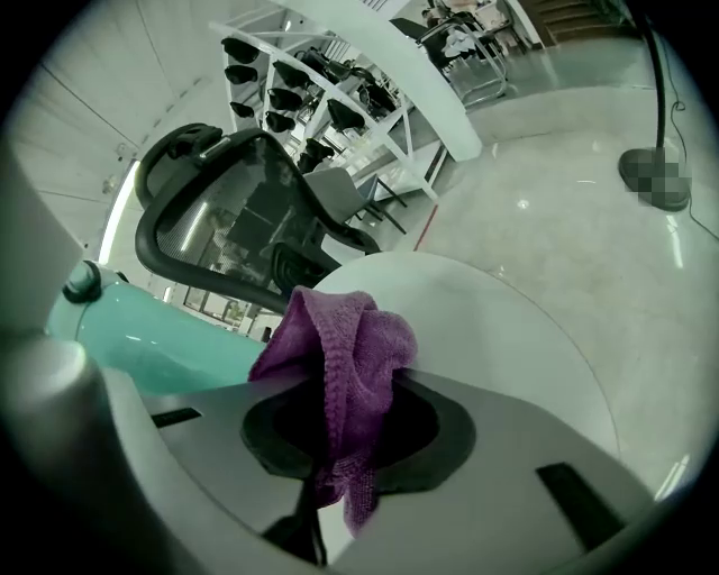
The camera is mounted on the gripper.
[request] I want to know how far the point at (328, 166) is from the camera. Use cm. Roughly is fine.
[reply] 132
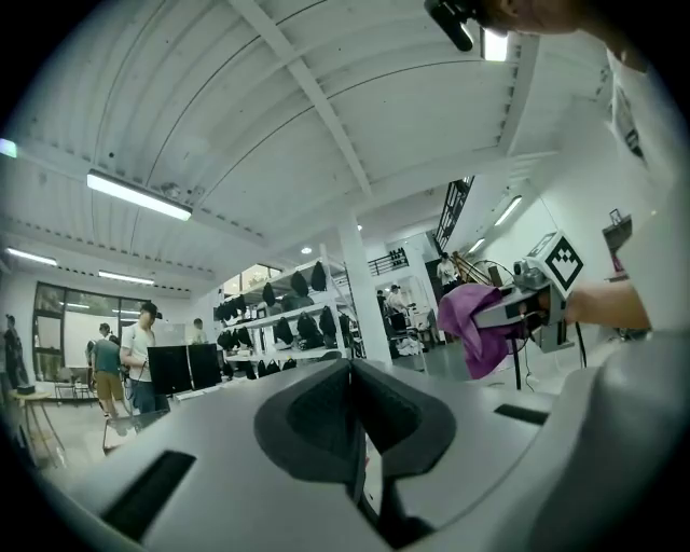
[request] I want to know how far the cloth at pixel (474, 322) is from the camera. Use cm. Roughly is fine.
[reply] 19
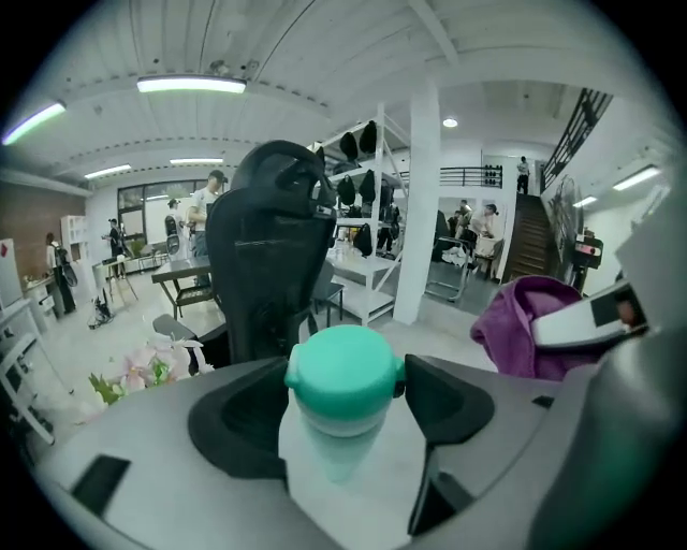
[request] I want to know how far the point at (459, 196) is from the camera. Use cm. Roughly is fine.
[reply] 543
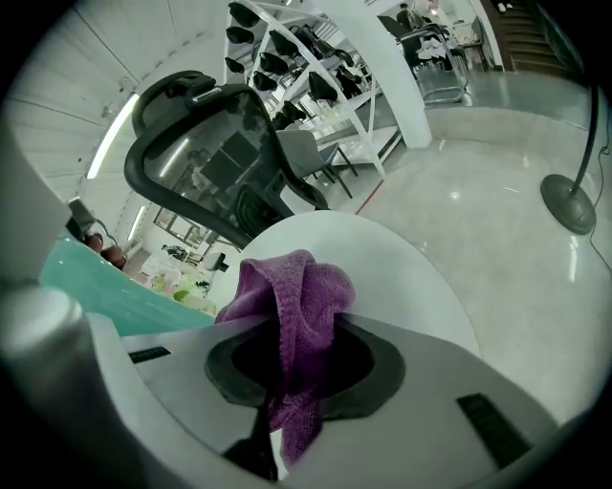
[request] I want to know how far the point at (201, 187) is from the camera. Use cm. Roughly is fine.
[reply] 33
